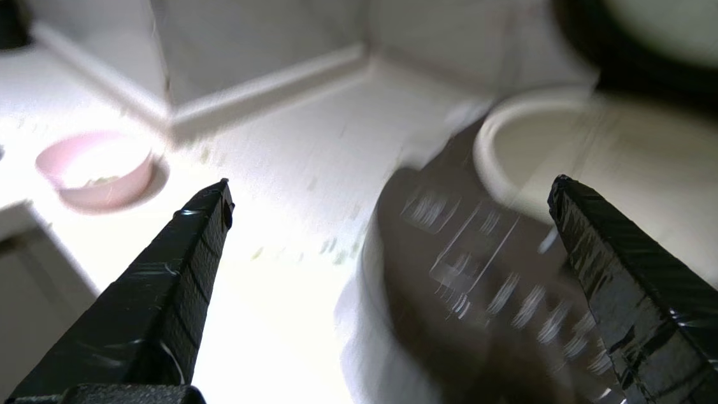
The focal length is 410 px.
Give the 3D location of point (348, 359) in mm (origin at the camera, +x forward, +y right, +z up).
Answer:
(342, -8, -131)

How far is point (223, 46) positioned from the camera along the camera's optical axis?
1.898ft

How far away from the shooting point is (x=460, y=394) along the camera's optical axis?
172 mm

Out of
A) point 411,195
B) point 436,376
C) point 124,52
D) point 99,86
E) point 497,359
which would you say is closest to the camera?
point 497,359

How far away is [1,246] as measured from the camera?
494 mm

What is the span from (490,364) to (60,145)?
0.56 meters

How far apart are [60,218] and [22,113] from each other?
11.03 inches

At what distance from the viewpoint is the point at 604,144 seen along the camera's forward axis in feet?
1.27

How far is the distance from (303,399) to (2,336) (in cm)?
48.5

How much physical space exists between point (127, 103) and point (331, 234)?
1.303 feet

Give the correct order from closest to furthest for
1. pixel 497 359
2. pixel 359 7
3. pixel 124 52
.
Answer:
pixel 497 359, pixel 124 52, pixel 359 7

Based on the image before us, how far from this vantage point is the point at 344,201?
50.8 cm

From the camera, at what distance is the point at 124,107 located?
2.077 ft

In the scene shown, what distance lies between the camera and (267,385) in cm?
32.2

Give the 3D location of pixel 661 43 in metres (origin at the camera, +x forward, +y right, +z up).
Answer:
(0.332, 0.245, 0.129)

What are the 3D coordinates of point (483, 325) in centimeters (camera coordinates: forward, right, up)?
(15.6, 4.7, -4.7)

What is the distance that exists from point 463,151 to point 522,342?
0.18 meters

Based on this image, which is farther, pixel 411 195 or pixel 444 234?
pixel 411 195

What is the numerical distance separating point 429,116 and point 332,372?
1.573 feet

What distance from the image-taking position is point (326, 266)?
1.381ft

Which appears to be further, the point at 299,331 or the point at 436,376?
the point at 299,331

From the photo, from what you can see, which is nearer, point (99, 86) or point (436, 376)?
point (436, 376)

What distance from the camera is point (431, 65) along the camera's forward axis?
0.74 m
